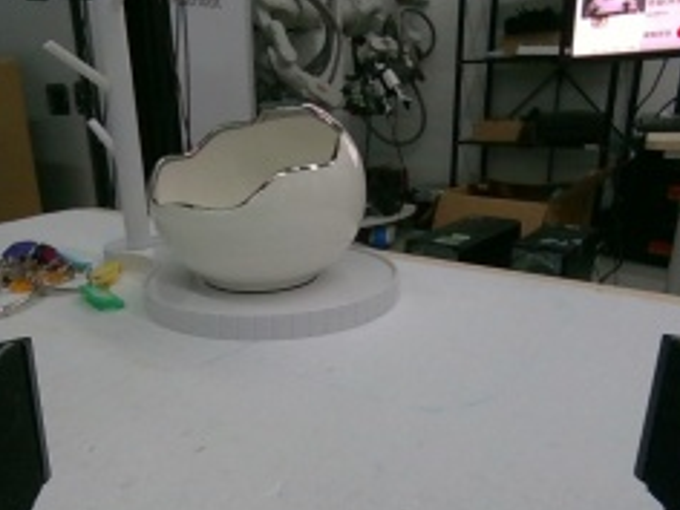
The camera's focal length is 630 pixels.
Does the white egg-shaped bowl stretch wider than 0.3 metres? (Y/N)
N

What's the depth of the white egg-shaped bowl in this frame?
0.330 metres

